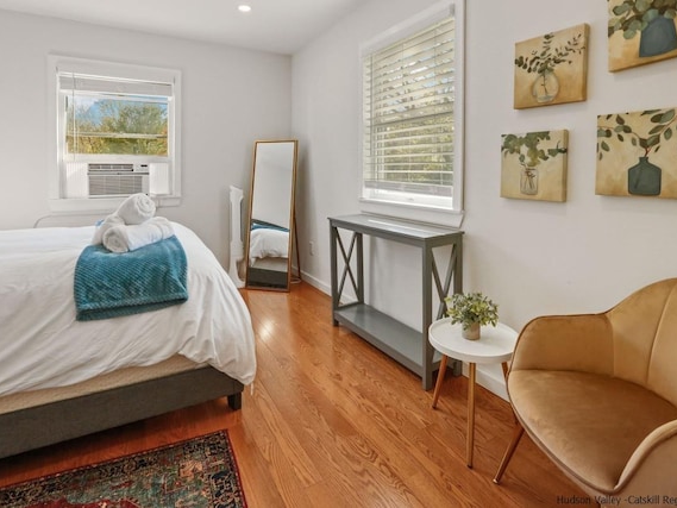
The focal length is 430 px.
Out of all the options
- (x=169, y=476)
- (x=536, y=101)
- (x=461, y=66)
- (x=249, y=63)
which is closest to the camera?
(x=169, y=476)

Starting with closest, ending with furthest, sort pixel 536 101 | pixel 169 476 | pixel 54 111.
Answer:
pixel 169 476 < pixel 536 101 < pixel 54 111

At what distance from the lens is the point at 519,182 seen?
2083 mm

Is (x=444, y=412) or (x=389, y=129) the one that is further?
(x=389, y=129)

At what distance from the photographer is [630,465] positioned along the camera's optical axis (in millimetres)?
994

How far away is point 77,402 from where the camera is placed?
67.4 inches

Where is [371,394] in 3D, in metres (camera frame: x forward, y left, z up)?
(2.30, -0.18, -0.76)

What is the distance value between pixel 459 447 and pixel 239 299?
47.4 inches

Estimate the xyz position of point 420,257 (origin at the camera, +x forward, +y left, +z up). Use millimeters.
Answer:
(2829, -547, -24)

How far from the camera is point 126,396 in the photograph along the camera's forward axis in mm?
1802

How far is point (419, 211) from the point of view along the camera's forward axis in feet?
9.19

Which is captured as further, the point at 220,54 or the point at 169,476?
the point at 220,54

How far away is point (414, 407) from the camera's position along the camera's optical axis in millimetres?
2168

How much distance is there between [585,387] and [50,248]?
2.43 metres

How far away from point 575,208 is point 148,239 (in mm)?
2035

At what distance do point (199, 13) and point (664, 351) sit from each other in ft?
12.6

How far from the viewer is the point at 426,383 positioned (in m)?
2.33

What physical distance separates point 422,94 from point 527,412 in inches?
83.6

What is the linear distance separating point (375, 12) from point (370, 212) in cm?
148

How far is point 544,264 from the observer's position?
2019mm

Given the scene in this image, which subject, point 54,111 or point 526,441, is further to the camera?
point 54,111

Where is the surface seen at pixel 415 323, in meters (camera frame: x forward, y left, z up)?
(2.90, -0.53, -0.47)

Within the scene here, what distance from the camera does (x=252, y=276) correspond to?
4468 mm
